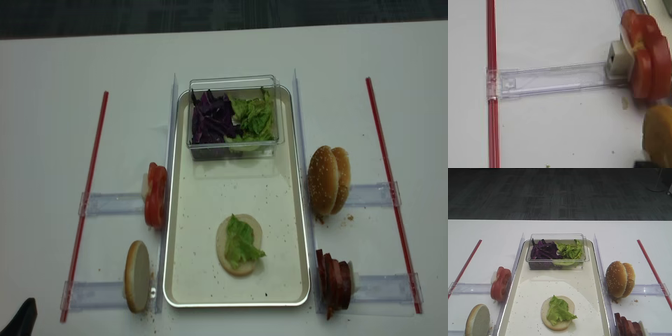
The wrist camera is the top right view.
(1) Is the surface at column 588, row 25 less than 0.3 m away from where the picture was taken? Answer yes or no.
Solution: no
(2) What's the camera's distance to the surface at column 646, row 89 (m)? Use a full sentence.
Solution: Relative to the camera, the surface at column 646, row 89 sits at a depth of 0.356 m.
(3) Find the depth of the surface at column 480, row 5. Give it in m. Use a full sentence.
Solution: From where the picture was taken, the surface at column 480, row 5 is about 0.484 m away.
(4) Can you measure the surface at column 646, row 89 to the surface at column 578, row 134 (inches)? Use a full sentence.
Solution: distance from the surface at column 646, row 89 to the surface at column 578, row 134 is roughly 3.1 in
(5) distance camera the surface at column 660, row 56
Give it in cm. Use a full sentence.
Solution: The range from the camera to the surface at column 660, row 56 is 34.5 cm.
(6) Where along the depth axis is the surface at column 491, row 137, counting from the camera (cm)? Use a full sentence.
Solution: In this image, the depth of the surface at column 491, row 137 is roughly 36.8 cm.
